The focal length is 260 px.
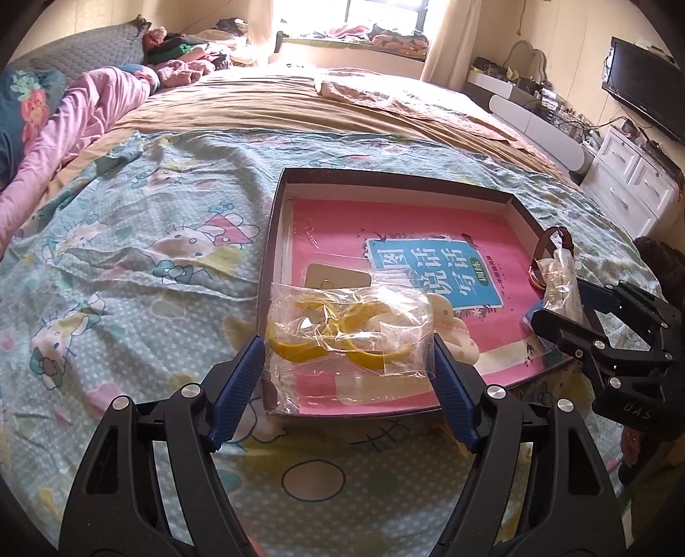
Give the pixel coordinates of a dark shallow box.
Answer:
(274, 240)

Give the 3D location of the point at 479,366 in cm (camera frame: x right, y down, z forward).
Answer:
(10.3, 7.0, 17.0)

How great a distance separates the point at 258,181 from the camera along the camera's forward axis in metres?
0.28

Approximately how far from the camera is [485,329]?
192mm

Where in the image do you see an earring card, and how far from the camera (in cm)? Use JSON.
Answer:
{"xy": [338, 277], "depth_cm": 16.0}

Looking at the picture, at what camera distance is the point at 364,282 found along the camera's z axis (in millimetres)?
162

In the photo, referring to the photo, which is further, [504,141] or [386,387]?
[504,141]

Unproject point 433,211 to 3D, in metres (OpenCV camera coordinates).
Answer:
(0.108, -0.074, 0.294)

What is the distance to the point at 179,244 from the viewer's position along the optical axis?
0.21 metres

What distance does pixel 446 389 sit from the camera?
0.281ft

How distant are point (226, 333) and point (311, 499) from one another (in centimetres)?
12.0

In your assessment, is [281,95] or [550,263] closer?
[550,263]

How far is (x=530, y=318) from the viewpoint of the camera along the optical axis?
0.623 feet

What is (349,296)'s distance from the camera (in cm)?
12.3

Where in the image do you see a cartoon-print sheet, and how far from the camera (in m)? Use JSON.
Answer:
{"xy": [129, 266], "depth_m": 0.186}

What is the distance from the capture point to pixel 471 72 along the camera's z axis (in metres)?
1.83

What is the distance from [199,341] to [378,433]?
13.0 cm

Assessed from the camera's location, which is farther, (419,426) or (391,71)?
(391,71)

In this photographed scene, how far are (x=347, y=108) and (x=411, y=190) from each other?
432 mm

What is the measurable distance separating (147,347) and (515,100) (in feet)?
7.86
